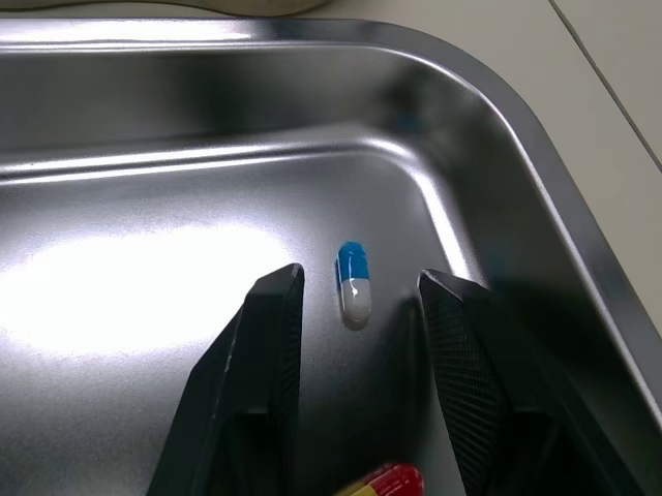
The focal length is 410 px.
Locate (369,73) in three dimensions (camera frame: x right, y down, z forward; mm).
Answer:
(10, -49, 109)

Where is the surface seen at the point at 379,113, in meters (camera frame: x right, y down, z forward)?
(0.014, -0.041, 0.119)

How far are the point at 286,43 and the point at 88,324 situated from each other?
0.082m

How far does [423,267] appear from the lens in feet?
0.366

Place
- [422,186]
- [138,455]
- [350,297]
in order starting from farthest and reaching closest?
1. [422,186]
2. [350,297]
3. [138,455]

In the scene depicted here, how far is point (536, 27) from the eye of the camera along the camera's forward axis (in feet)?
0.560

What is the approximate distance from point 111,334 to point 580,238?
11.1 centimetres

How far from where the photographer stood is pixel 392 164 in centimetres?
12.4

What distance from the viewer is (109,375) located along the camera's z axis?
0.088m

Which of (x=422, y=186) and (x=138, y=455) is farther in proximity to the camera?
(x=422, y=186)

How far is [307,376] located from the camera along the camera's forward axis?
0.094 metres

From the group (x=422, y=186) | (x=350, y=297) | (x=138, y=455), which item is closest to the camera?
(x=138, y=455)

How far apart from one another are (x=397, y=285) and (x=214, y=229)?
5.1 cm

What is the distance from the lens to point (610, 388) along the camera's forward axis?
8.4 centimetres

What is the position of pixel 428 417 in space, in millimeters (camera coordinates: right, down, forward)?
(23, 39, 95)

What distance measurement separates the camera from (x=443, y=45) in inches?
4.39

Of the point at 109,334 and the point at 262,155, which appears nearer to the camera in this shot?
the point at 109,334

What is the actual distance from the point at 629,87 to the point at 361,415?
0.571 feet

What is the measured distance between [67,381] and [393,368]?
0.073m

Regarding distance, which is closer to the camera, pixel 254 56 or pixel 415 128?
pixel 254 56

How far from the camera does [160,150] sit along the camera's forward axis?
111 mm

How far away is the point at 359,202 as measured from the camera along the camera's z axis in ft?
0.382

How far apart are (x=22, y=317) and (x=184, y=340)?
36 millimetres
